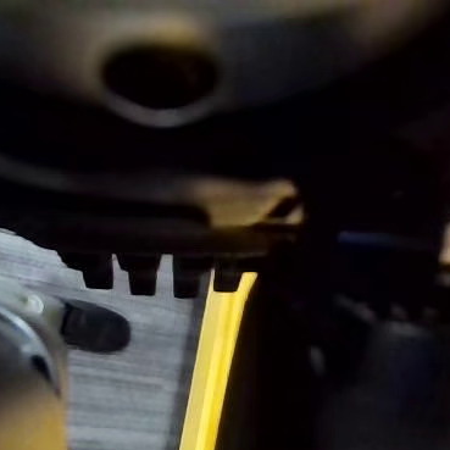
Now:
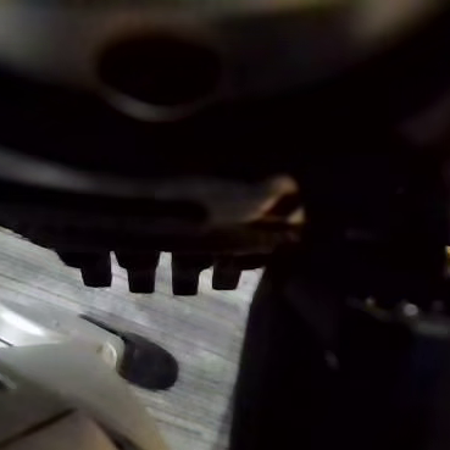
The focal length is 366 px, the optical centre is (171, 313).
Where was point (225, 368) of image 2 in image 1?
[176, 321]
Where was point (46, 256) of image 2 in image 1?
out of view
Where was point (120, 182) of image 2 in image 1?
on the gripper
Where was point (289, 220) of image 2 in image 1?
on the gripper
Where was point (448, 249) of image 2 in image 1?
on the gripper
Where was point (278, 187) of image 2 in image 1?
on the gripper
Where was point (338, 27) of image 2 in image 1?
on the gripper
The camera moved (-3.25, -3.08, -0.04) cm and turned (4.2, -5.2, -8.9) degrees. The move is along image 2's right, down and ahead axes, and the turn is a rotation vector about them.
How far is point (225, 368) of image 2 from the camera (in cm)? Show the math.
Same point in image 1: (176, 321)
Lens distortion: small
With the camera's turn undone = (176, 321) rotated by (-4.2, 5.2, 8.9) degrees = (206, 351)
Shift in x = 206 - 225 = -19 px
Pixels from centre = 206 - 171 = 35 px
Depth = (focal length * move right - pixels from centre * move ahead) / shift = (366 * (-3.25) - 35 * (-0.04)) / (-19) = (-1189.5 - (-1.4)) / (-19) = -1188.1 / (-19) = 62.5 cm
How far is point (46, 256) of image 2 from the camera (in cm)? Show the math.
Same point in image 1: out of view, so can't triangulate
Estimated depth ≈ 56.4 cm
